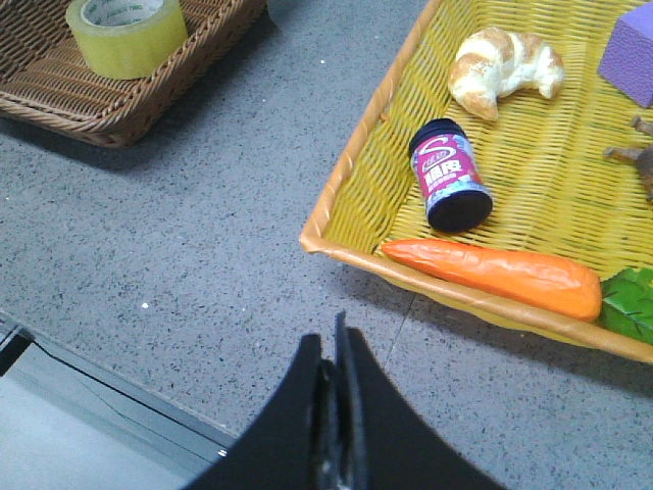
(1) Not the length, the width: how wide is the dark jar in cm? Round it.
Solution: About 4 cm.
(2) How distant is the carrot located at x=495, y=274 from the green leaf located at x=632, y=304 in cm? Round it.
Solution: About 8 cm.
(3) the dark jar or the green leaf nearer to camera
Solution: The green leaf.
(4) From where the camera stands, is the carrot or the croissant closer?
Solution: The carrot.
(5) Guess the length of the dark jar. (Unit: cm) Round it.
Solution: About 9 cm.
